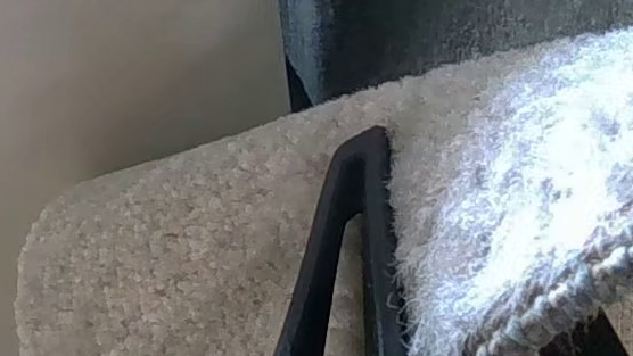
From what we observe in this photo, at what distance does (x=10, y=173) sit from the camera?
23.1 centimetres

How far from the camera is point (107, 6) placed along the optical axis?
8.45 inches

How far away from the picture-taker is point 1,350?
0.896 feet

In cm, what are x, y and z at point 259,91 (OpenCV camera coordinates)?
(-2.0, -3.1, 26.5)

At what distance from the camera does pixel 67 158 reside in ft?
0.781

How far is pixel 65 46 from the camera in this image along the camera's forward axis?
0.215m

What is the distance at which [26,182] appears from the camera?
0.773 ft

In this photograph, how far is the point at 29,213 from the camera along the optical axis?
0.244 m

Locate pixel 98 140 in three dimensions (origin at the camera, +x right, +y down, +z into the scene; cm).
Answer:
(-7.0, -1.2, 24.0)

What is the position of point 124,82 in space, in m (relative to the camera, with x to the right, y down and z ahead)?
(-0.059, -0.030, 0.233)

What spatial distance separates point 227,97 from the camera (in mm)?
259

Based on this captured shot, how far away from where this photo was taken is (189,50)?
0.783 ft
